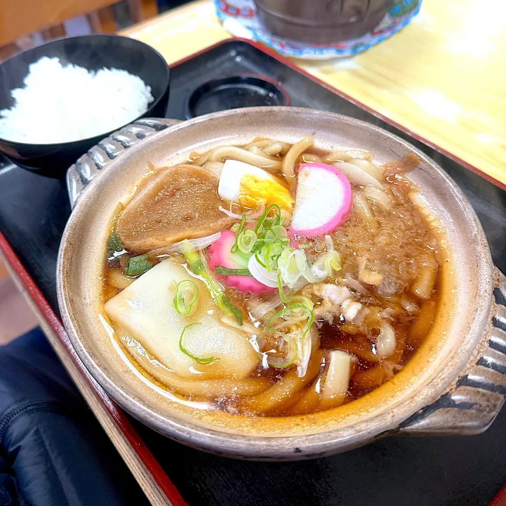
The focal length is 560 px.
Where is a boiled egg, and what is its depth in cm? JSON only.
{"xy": [252, 186], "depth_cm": 28.5}
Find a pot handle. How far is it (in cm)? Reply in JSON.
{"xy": [110, 152], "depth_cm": 30.4}
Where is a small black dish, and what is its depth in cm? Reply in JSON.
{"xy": [234, 94], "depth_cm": 42.4}
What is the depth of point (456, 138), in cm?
39.0
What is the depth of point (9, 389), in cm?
33.0
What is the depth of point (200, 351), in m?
0.240
